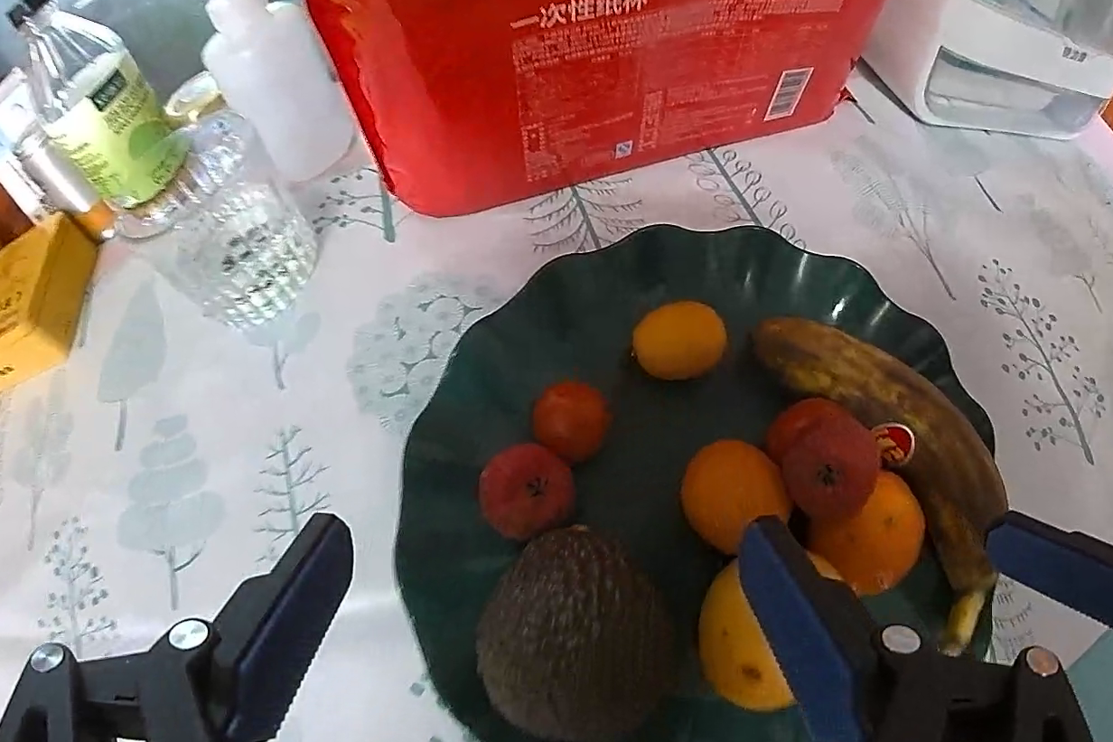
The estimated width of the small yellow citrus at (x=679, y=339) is 3.7 cm.
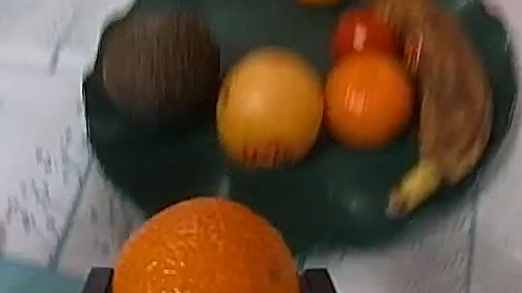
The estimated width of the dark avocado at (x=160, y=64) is 6.3 cm.
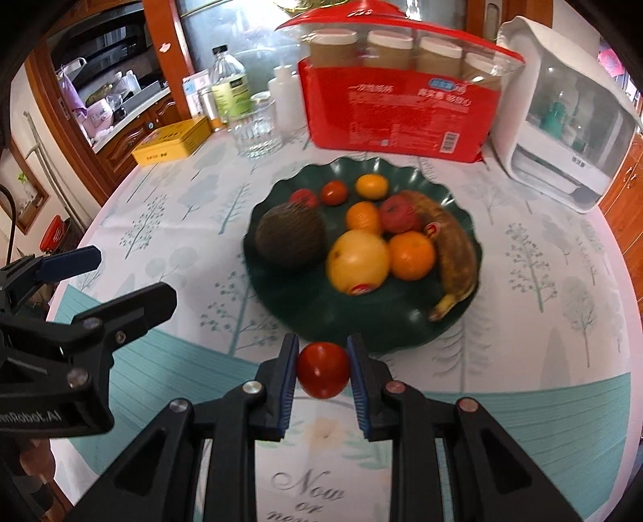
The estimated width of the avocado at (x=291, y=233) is 6.1 cm.
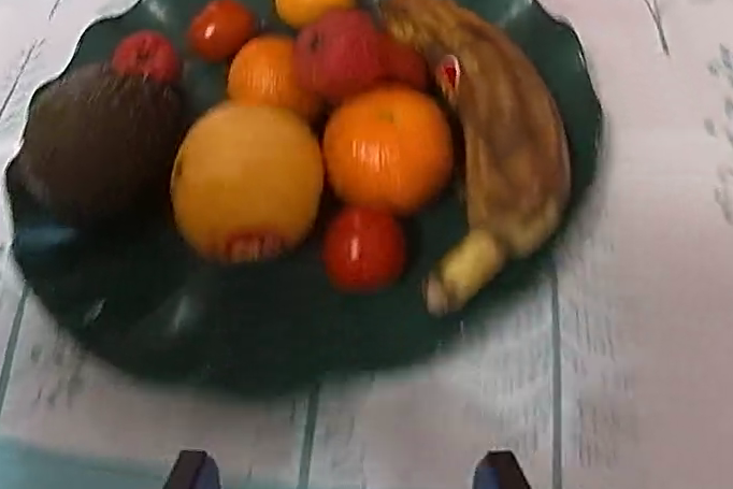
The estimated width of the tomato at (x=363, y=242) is 2.7 cm.
